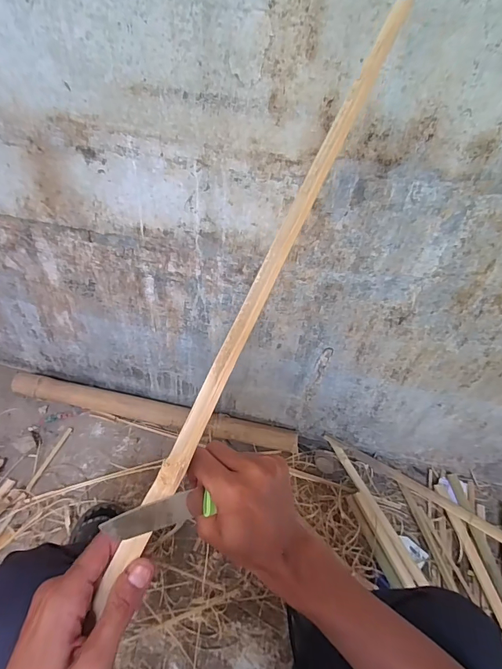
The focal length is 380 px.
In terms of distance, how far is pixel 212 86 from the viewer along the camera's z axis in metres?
0.532

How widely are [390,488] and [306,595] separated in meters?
0.846

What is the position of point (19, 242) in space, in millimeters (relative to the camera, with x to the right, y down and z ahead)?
(-523, -208, 834)

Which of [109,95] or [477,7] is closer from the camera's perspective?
[477,7]

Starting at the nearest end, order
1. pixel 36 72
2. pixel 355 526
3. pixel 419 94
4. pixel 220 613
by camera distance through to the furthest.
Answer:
pixel 419 94, pixel 36 72, pixel 220 613, pixel 355 526

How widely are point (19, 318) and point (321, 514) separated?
0.971 metres

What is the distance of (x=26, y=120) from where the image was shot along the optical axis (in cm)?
63.1

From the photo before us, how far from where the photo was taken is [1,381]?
3.992 feet

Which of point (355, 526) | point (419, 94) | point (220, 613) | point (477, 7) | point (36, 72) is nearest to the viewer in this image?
point (477, 7)

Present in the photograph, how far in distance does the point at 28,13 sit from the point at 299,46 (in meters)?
0.389

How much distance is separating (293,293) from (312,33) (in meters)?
0.429

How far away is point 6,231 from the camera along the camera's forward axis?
819 mm

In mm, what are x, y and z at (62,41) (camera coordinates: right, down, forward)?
(-275, -428, 530)

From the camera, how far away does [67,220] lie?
0.762 meters

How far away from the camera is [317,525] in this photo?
96.7 cm

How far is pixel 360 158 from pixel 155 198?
362mm

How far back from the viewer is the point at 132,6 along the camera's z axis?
19.09 inches

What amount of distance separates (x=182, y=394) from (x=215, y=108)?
79.7 centimetres

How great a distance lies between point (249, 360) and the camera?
37.92 inches

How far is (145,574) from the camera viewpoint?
279 millimetres

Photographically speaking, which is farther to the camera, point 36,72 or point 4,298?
point 4,298

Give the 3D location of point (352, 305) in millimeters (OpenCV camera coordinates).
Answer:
(207, -60, 768)

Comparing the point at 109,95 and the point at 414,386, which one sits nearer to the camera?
the point at 109,95
